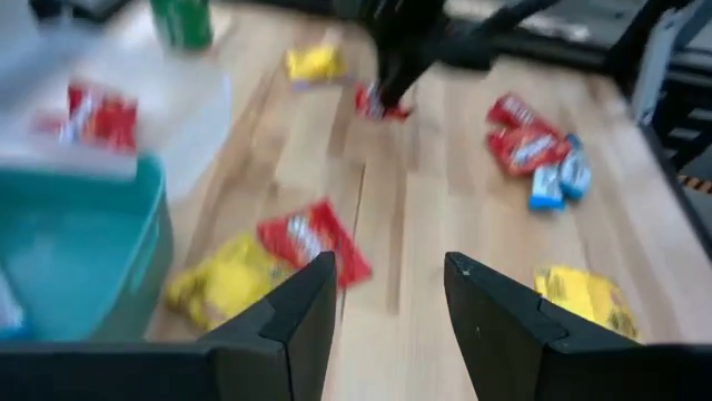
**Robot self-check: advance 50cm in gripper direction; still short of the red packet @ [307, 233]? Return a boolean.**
False

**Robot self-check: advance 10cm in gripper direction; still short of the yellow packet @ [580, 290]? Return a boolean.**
True

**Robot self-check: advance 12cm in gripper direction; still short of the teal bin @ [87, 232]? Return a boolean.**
True

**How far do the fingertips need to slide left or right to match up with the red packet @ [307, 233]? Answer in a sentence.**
Compared with the fingertips, the red packet @ [307, 233] sits off to the side by 5.5cm left.

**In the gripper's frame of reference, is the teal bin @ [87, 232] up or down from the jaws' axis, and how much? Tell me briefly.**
The gripper should go 6.4cm down.

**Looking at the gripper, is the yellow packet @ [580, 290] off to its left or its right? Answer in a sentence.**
To grasp the yellow packet @ [580, 290], the jaws have to slide right.

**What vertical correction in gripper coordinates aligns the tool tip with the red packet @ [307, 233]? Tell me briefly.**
The gripper should go 7.4cm down.

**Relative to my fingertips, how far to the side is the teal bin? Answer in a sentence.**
Seen from the wrist camera, the teal bin is offset from the fingertips by 22.9cm left.

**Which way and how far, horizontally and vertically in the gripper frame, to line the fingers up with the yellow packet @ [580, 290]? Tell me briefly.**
Move the gripper 18.0cm right and 12.0cm down.

